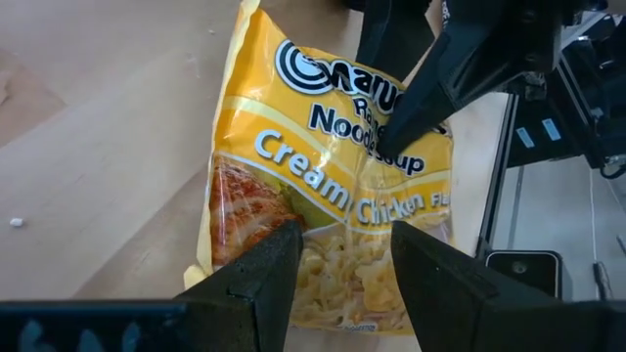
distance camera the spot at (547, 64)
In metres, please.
0.116 m
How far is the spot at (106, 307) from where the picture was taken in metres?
0.035 m
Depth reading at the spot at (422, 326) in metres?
0.081 m
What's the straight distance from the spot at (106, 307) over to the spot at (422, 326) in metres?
0.073 m
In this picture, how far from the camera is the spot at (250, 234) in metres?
0.093 m
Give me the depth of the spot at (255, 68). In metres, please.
0.099 m
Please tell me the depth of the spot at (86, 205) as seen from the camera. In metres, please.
0.084 m
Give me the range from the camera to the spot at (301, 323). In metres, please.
0.103 m
